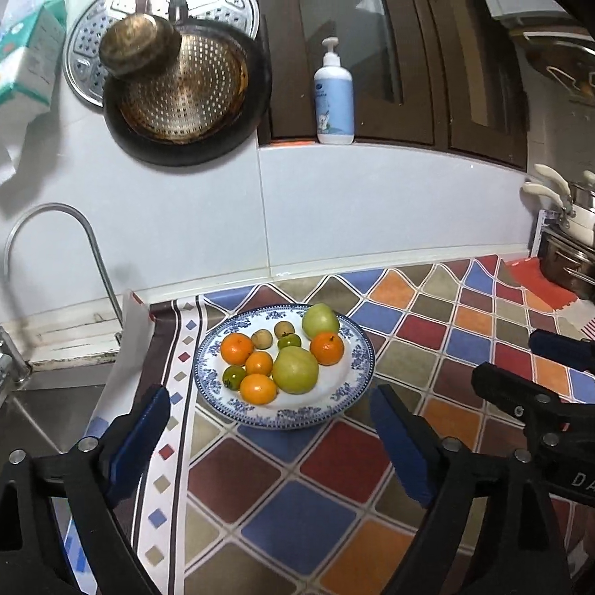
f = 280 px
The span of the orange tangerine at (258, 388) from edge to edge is 1.5 inches.
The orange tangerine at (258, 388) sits 10.9 inches from the camera.
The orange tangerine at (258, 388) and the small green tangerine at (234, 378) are 1.3 inches apart.
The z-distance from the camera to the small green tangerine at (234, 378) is 11.6 inches.
